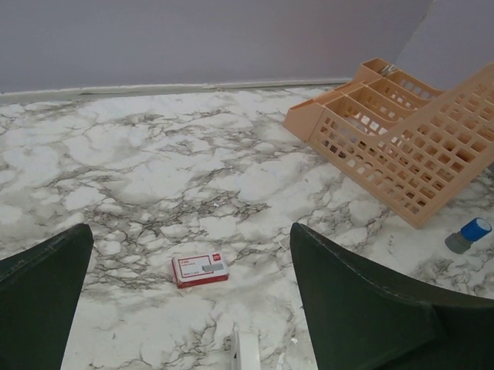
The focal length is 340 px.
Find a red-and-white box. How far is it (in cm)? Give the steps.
Pixel: (201, 269)
Endpoints: (174, 273), (226, 263)
Span in the image = √((226 − 174)² + (273 − 263)²) = 53 px
Real span ≈ 6.9 cm
Depth = focal length × real span ÷ span in the image = 340 × 6.9 ÷ 53 = 44.3 cm
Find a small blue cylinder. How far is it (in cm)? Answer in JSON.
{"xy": [476, 229], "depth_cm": 51.3}
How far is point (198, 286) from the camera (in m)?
0.435
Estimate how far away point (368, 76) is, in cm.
73.1
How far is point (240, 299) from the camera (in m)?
0.433
